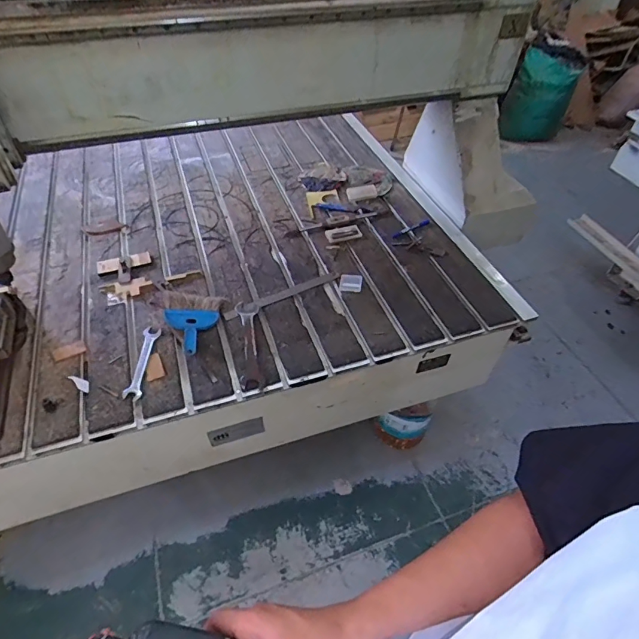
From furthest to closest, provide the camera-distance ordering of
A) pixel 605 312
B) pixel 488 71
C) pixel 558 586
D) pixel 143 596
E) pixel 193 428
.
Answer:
pixel 605 312
pixel 143 596
pixel 488 71
pixel 193 428
pixel 558 586

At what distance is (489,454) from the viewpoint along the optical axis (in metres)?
1.622

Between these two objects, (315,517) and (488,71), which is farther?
(315,517)

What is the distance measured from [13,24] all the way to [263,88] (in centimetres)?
48.5

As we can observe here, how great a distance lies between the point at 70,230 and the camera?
125.4 centimetres

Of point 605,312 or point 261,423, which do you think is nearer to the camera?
point 261,423

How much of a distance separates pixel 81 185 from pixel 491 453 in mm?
1719

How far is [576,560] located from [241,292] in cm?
93.2

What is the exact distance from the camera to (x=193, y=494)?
1421 mm

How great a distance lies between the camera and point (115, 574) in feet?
4.299

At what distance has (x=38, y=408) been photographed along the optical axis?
2.830 feet

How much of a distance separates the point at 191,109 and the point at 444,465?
1401mm

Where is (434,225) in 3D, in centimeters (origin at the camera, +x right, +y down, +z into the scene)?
(34.5, -28.2, 130.8)

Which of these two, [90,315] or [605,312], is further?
[605,312]

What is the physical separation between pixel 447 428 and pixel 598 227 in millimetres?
1383

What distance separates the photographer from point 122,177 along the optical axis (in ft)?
4.759

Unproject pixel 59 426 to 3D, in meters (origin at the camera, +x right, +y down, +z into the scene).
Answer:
(-0.505, 0.207, 0.844)

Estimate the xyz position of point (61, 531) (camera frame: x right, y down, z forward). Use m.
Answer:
(-0.826, 0.679, 1.394)

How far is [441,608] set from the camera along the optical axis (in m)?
0.387

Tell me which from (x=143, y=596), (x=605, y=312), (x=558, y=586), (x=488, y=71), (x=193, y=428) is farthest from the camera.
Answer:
(x=605, y=312)

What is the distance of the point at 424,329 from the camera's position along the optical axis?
1.028 meters

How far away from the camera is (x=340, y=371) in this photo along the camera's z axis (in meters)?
0.959

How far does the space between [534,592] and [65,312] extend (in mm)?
1082
